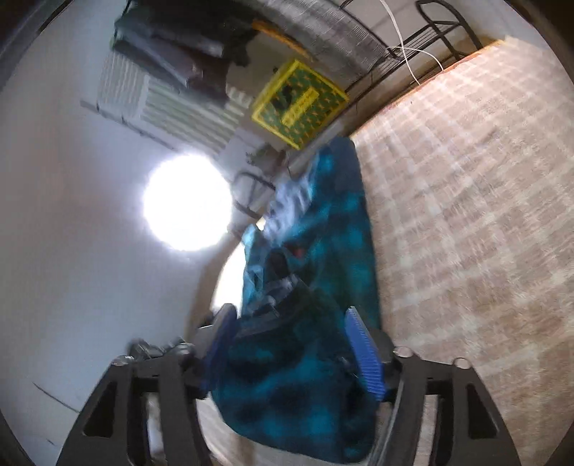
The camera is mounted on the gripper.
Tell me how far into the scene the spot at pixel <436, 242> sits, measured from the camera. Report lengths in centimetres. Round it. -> 19
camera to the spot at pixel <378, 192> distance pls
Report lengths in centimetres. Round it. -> 29
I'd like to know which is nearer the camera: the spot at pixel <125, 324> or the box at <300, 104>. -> box at <300, 104>
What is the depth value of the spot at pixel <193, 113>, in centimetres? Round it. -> 92
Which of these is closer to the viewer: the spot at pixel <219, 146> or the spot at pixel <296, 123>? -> spot at pixel <296, 123>
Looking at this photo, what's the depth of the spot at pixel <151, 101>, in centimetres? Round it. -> 83
